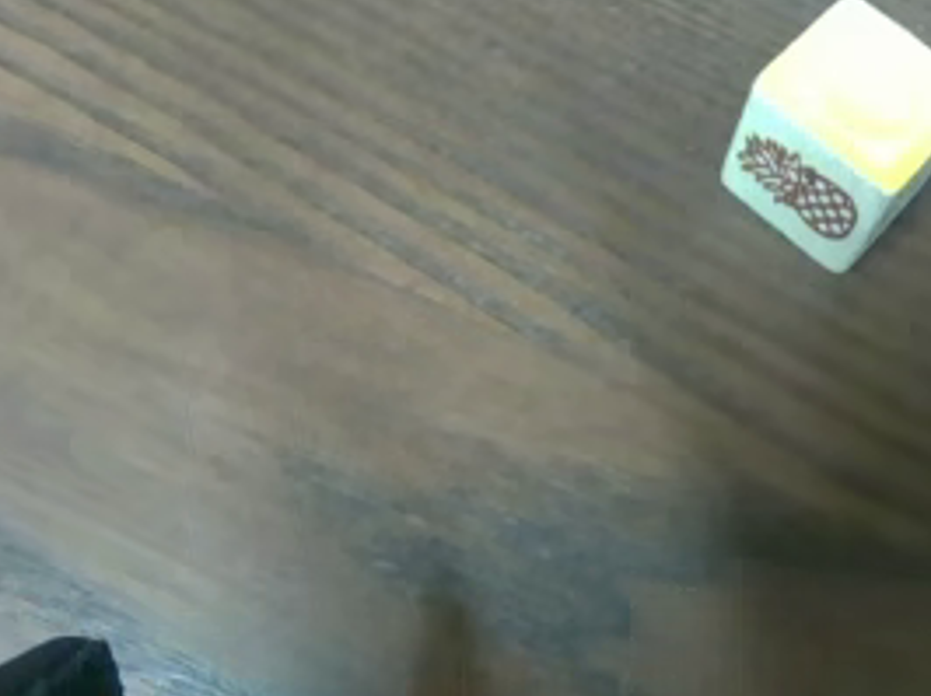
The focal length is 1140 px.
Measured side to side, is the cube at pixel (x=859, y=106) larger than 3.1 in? No.
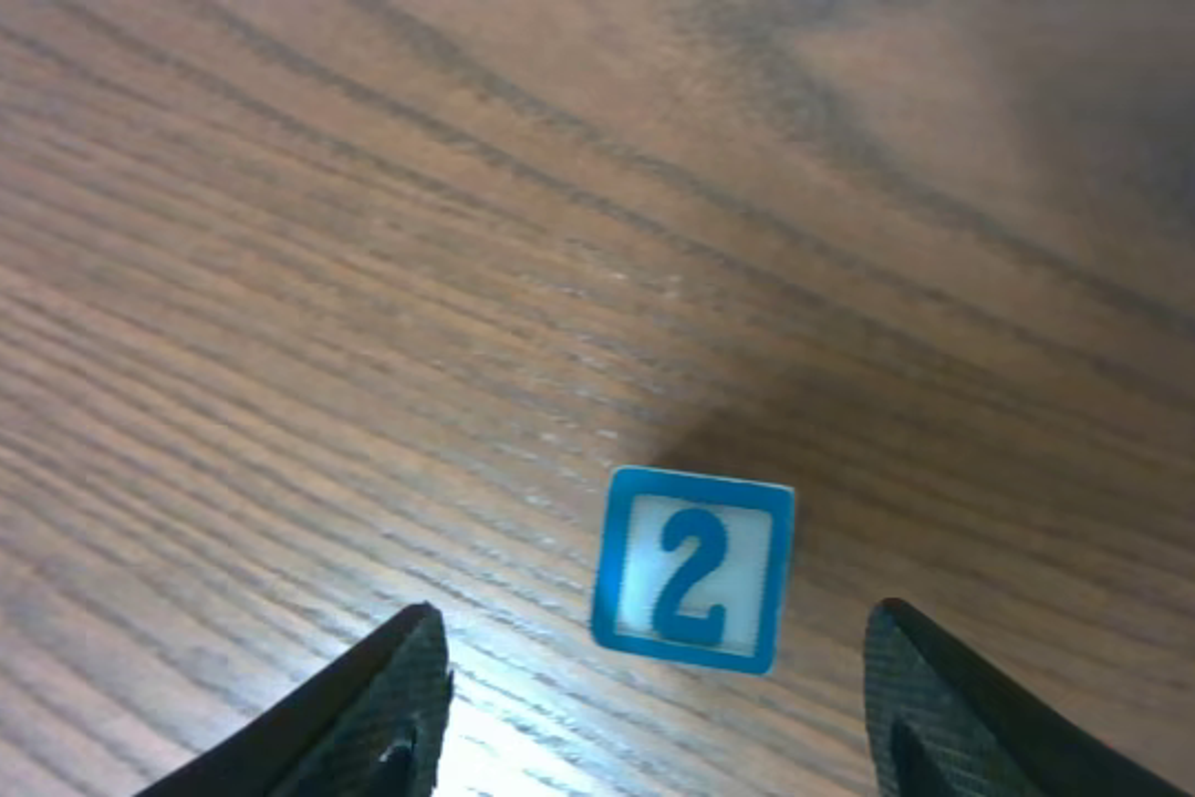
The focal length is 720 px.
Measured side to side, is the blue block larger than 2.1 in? No.
